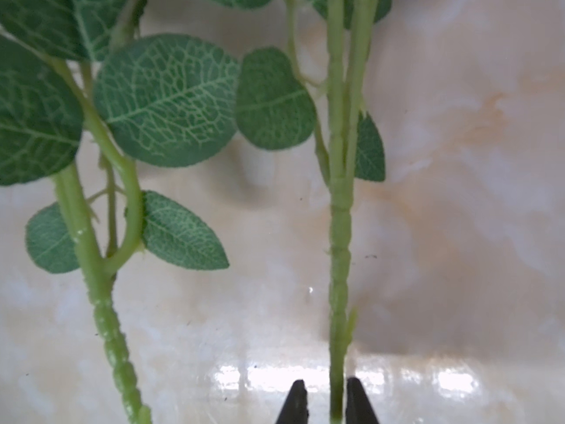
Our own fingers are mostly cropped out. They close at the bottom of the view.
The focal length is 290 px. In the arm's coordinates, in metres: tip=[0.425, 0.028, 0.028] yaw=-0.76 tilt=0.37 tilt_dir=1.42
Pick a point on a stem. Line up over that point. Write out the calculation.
Stem: at (68, 184)
Going straight down, the gripper lands at: (336, 371)
Error right in the image ≈ -0.059 m
Error up in the image ≈ 0.064 m
Image right, in the arm's axes = (cos(yaw), sin(yaw)) = (cos(-0.76), sin(-0.76)) = (0.725, -0.689)
Image up, in the arm's axes = (-sin(yaw), cos(yaw)) = (0.689, 0.725)
Move = error right * image right + error up * image up = -0.059 * (0.725, -0.689) + 0.064 * (0.689, 0.725) = (0.001, 0.087) m
New position = tip + move = (0.425, 0.028) + (0.001, 0.087) = (0.426, 0.115) m
Length of the move = sqrt(0.001^2 + 0.087^2) = 0.087 m
Lined up before moving (within 0.02 m)? 0.087 >= 0.02, so no
